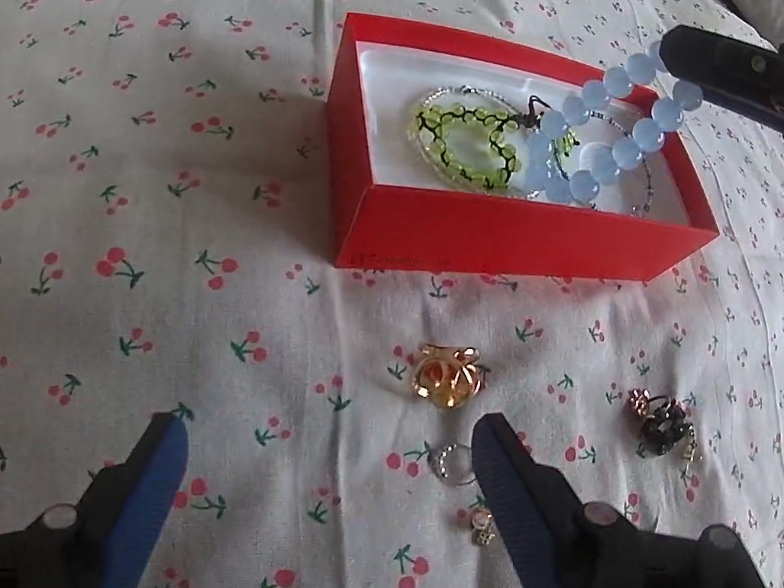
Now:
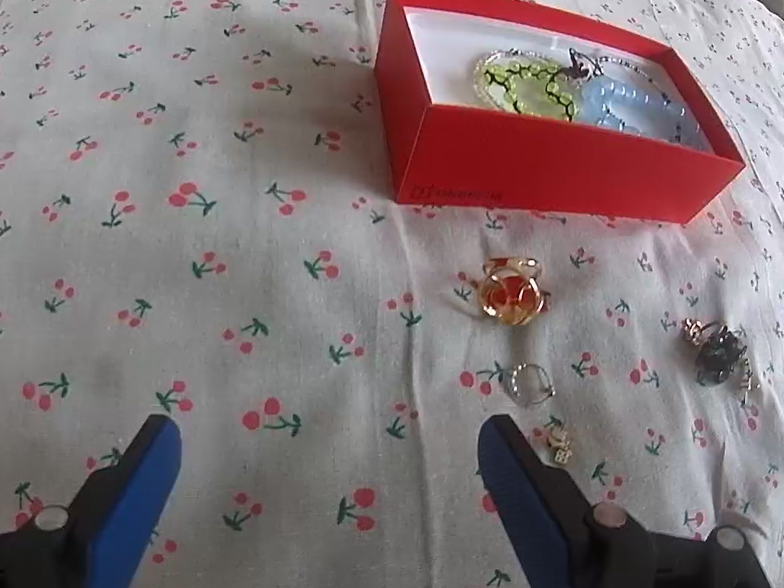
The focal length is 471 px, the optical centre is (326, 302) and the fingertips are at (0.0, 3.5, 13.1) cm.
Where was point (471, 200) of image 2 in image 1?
[416, 266]
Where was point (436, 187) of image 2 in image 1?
[377, 255]
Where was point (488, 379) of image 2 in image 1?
[416, 459]
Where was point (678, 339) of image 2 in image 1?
[622, 411]
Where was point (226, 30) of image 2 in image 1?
[171, 54]
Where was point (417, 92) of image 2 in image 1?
[360, 159]
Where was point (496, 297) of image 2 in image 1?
[431, 376]
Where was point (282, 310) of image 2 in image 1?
[208, 394]
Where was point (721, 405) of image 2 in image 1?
[659, 477]
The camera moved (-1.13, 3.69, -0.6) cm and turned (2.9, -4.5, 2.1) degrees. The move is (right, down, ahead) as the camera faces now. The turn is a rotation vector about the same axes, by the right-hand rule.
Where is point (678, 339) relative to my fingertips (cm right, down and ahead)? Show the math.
Match in image 1: (622, 411)
Lens distortion: too large to triangulate
Depth ≈ 17.2 cm
Right of the camera ≈ 16.2 cm
Down from the camera ≈ 1.7 cm
Offset = (right, down, depth) - fingertips = (16.2, 1.7, 17.2) - (0.0, 3.5, 13.1) = (16.2, -1.8, 4.1) cm
Would closing now pinch that exact spot? no
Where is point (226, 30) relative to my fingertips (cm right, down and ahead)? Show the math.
Match in image 1: (171, 54)
Lens distortion: too large to triangulate
Depth ≈ 22.4 cm
Right of the camera ≈ -5.5 cm
Down from the camera ≈ -14.9 cm
Offset = (right, down, depth) - fingertips = (-5.5, -14.9, 22.4) - (0.0, 3.5, 13.1) = (-5.5, -18.4, 9.3) cm
Would closing now pinch that exact spot? no
